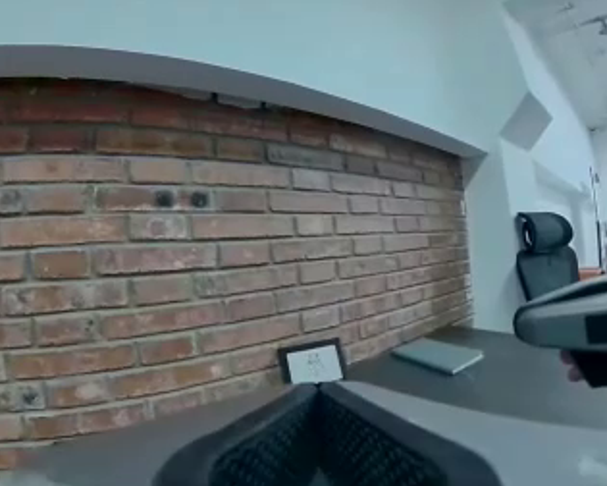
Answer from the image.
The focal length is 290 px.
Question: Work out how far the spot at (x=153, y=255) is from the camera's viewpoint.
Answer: approx. 50.5 cm

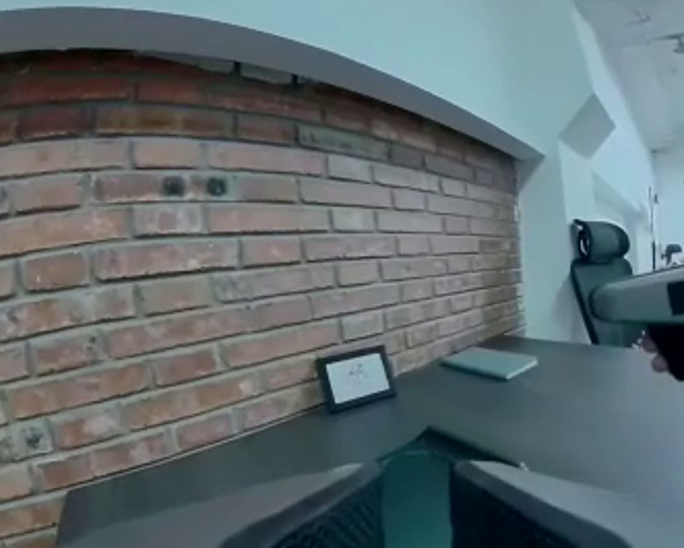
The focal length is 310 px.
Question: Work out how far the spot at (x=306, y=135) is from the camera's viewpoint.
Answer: approx. 62.3 cm

